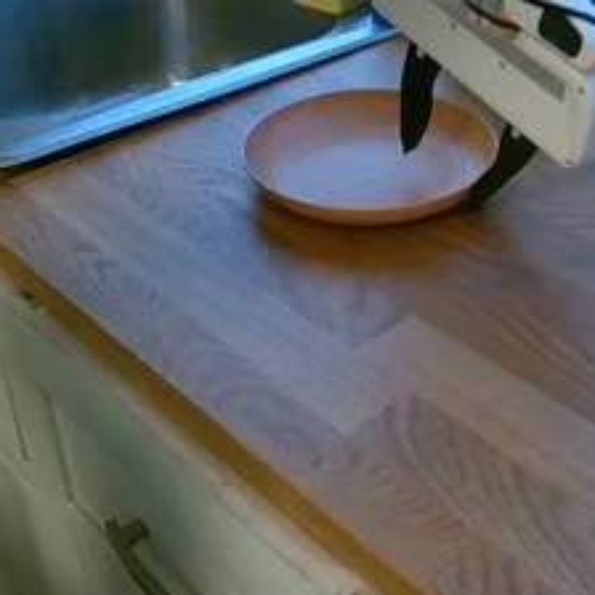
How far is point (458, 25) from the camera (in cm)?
67.7
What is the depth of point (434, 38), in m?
0.697
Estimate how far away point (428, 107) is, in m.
0.760
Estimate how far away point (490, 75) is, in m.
0.674
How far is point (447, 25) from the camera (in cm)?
68.4
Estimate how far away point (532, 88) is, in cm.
65.3
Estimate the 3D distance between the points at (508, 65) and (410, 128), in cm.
12.4
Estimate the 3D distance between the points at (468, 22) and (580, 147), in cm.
11.1
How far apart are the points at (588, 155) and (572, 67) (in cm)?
6.0
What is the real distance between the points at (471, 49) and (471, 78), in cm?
2.0
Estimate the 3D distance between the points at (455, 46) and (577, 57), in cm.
11.1
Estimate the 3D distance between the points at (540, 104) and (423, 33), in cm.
10.2
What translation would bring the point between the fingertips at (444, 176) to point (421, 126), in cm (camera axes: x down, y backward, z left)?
-3.7, -0.1, 1.8
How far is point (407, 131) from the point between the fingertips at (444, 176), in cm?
4.3
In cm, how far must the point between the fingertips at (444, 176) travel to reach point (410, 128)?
4.4
